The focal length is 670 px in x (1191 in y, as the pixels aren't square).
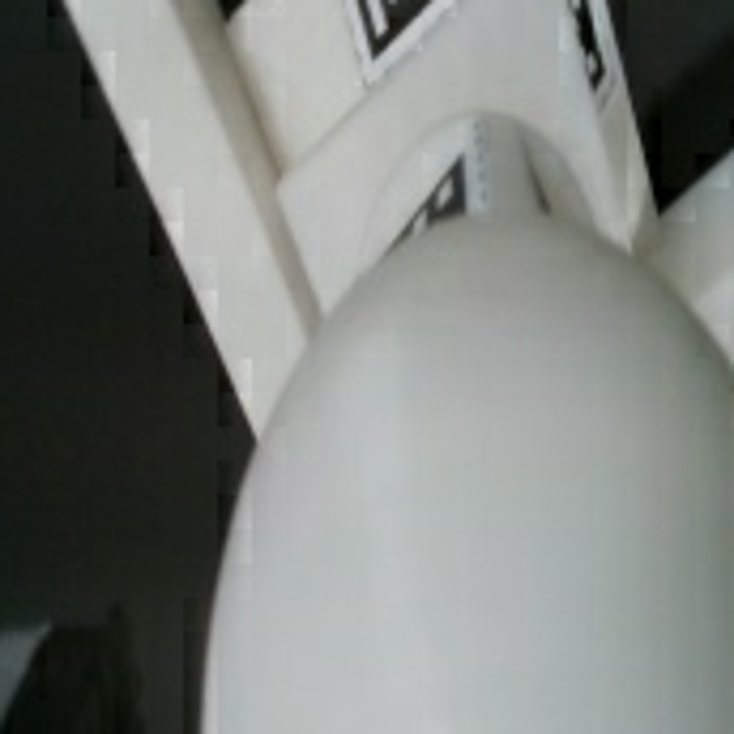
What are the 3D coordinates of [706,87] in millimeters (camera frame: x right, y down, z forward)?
(92, -42, 178)

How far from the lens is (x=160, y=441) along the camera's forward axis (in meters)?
0.211

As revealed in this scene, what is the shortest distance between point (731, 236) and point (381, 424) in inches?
5.36

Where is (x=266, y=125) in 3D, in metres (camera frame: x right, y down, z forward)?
(-0.025, -0.034, 0.170)

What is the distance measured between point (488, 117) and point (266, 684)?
7.3 centimetres

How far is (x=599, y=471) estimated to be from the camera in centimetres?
6.0

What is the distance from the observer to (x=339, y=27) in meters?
0.162

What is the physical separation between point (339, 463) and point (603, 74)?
126mm

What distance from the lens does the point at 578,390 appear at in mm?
63

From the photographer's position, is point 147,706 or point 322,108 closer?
point 322,108

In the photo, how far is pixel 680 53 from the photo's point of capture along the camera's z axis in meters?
0.175

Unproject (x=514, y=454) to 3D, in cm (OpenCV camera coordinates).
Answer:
(1.3, 0.4, 6.1)

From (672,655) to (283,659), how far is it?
1.33 inches

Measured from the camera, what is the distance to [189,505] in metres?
0.217

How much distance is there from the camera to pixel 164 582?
0.225 metres

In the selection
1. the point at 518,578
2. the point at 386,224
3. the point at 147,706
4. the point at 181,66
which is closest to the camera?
the point at 518,578

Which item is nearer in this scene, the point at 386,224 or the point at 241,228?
the point at 386,224

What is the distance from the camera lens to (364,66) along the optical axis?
0.518 ft

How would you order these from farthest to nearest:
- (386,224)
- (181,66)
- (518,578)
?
(181,66)
(386,224)
(518,578)

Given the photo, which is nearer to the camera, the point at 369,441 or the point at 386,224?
the point at 369,441

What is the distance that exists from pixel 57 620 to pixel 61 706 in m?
0.172

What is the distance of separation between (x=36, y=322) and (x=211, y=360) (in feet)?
0.165

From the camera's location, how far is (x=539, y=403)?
0.204ft
